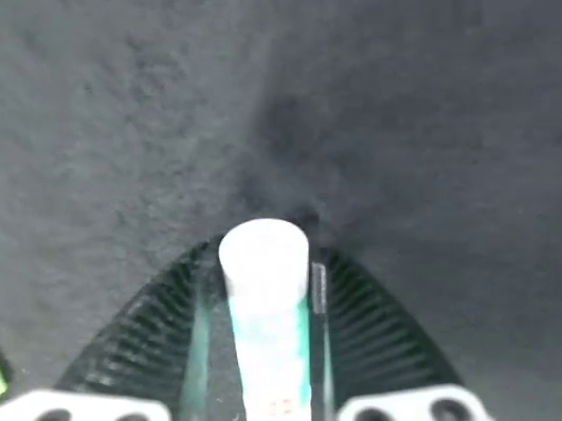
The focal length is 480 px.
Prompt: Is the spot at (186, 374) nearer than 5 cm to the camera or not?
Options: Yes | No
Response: No

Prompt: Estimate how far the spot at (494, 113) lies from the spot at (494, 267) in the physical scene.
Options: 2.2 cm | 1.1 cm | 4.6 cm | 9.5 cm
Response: 4.6 cm

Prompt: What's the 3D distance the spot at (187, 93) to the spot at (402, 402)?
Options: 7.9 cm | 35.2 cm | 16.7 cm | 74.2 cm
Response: 7.9 cm

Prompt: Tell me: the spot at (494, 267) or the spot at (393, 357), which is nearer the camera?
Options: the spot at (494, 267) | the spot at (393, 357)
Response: the spot at (393, 357)

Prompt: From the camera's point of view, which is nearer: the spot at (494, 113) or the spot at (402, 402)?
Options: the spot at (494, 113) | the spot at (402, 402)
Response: the spot at (402, 402)

